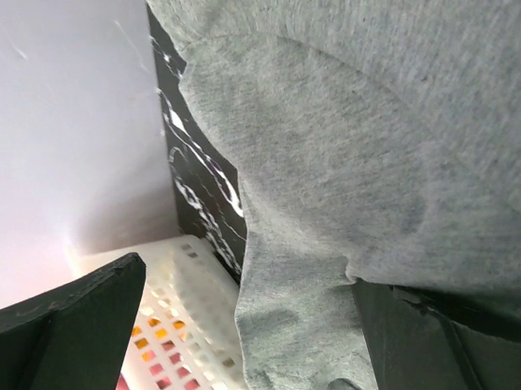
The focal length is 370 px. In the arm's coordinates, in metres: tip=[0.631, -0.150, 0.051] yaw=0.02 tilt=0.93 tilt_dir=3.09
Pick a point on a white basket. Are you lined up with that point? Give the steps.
White basket: pixel (183, 363)
Where the gripper would land if it went straight down: (247, 262)
Gap right in the image: about -0.028 m
Gap up in the image: about -0.117 m
Image right, in the arm's axes = (cos(yaw), sin(yaw)) = (cos(0.02), sin(0.02)) = (1.000, 0.020)
Image up, in the arm's axes = (-sin(yaw), cos(yaw)) = (-0.020, 1.000)
Move = gap right * image right + gap up * image up = -0.028 * (1.000, 0.020) + (-0.117) * (-0.020, 1.000) = (-0.026, -0.118) m
Target = tip + move = (0.631, -0.150) + (-0.026, -0.118) = (0.605, -0.268) m
Distance to move = sqrt((-0.026)^2 + (-0.118)^2) = 0.121 m
Lined up (within 0.02 m)? 0.121 >= 0.02, so no
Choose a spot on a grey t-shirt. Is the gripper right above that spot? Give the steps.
Grey t-shirt: pixel (378, 116)
Where the gripper would land if it went straight down: (247, 262)
Gap right in the image: about 0.026 m
Gap up in the image: about 0.074 m
Image right, in the arm's axes = (cos(yaw), sin(yaw)) = (cos(0.02), sin(0.02)) = (1.000, 0.020)
Image up, in the arm's axes = (-sin(yaw), cos(yaw)) = (-0.020, 1.000)
Move = gap right * image right + gap up * image up = 0.026 * (1.000, 0.020) + 0.074 * (-0.020, 1.000) = (0.025, 0.075) m
Target = tip + move = (0.631, -0.150) + (0.025, 0.075) = (0.656, -0.075) m
Distance to move = sqrt(0.025^2 + 0.075^2) = 0.079 m
Lined up (within 0.02 m)? 0.079 >= 0.02, so no
